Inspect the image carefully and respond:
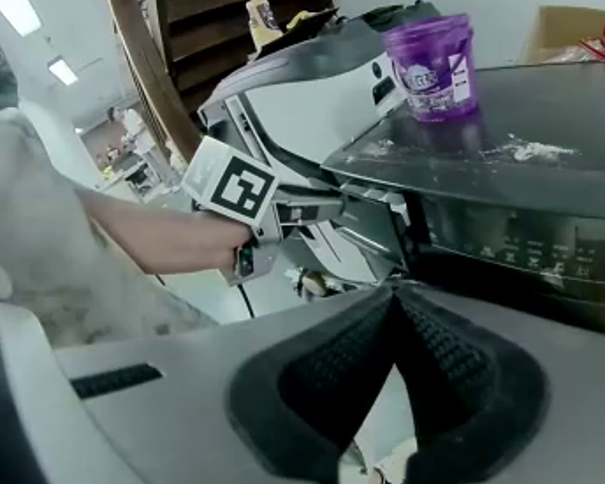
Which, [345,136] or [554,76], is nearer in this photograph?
[554,76]

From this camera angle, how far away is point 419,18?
3.003ft

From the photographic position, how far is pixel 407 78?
38.6 cm

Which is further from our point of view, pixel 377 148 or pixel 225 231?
pixel 377 148

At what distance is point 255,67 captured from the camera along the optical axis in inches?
27.61

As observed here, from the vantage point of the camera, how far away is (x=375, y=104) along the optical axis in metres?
0.71

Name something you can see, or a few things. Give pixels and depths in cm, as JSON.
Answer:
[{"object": "drawer", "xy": [356, 224], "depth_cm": 42.2}]

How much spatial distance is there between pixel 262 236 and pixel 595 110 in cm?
52.6

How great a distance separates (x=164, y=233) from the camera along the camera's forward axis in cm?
29.2

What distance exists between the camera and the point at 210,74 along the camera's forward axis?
1601 millimetres

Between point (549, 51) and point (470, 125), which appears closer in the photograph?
point (470, 125)

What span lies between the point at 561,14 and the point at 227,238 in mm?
1433

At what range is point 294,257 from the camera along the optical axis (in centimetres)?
135.1

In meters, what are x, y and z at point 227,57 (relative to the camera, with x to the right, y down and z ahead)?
(-0.603, -1.208, 1.599)

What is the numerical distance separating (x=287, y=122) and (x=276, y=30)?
1.350ft

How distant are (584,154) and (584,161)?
17mm

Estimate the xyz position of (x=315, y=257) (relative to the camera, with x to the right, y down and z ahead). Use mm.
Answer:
(55, 68, 1190)

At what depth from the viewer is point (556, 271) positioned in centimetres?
23.1
